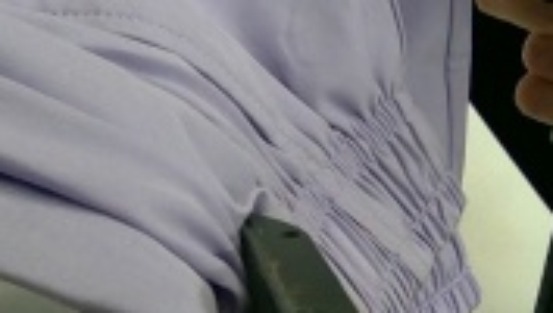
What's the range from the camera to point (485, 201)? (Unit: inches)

21.1 inches

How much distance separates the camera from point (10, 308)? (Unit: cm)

23.2 centimetres

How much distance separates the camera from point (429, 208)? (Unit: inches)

8.1 inches

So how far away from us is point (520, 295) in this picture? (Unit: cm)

49.7 centimetres

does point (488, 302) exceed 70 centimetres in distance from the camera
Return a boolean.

False

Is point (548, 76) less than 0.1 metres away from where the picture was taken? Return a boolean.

False

